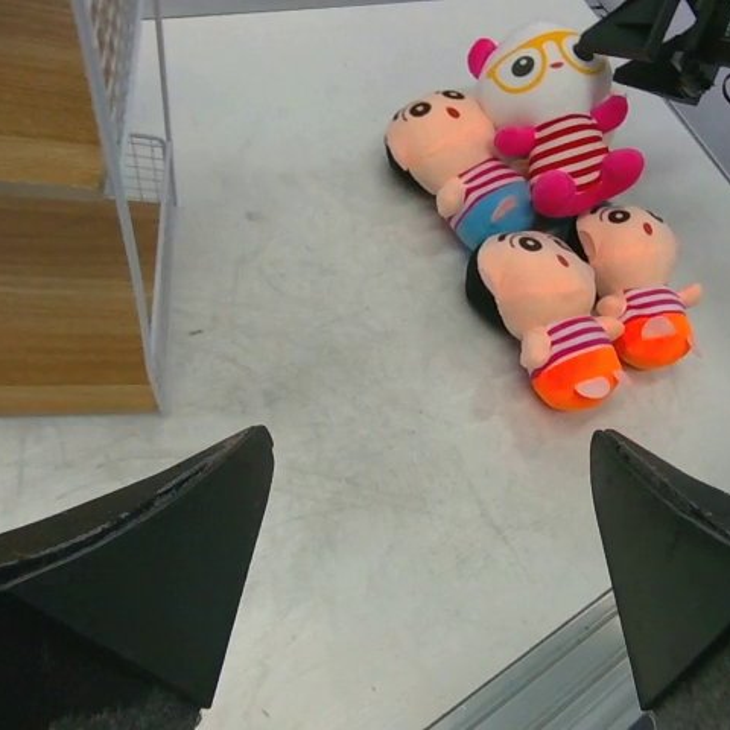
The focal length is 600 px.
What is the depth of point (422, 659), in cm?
43.4
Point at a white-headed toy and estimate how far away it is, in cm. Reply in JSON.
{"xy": [552, 107], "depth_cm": 54.2}
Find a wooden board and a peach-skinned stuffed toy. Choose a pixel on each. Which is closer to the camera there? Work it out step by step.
Wooden board: pixel (55, 341), depth ≈ 43.0 cm
Peach-skinned stuffed toy: pixel (630, 247), depth ≈ 56.1 cm
Comparison: 43.0 < 56.1
Closer: wooden board
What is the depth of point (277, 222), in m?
0.549
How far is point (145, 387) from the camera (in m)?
0.437
